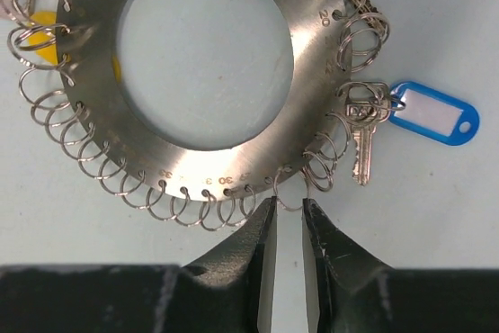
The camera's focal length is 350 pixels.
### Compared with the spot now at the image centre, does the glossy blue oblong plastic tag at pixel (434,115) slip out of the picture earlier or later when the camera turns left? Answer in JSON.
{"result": "earlier"}

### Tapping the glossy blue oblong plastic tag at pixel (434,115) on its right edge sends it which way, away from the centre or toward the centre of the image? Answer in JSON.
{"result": "toward the centre"}

